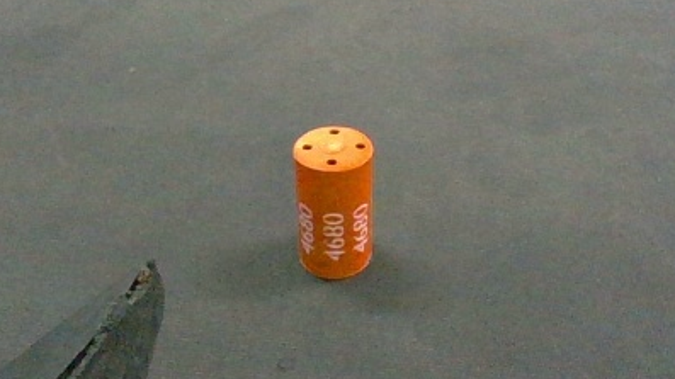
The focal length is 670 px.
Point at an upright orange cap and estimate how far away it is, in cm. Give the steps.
Pixel: (335, 203)
Edges: (333, 126), (333, 279)
Apparent span = 279 - 126 = 153 px
Actual span ≈ 9.1 cm
Distance = focal length × actual span / apparent span = 670 × 9.1 / 153 = 39.8 cm
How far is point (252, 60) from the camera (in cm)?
67.3
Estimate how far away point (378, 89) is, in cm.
62.0
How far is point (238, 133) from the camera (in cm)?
55.0
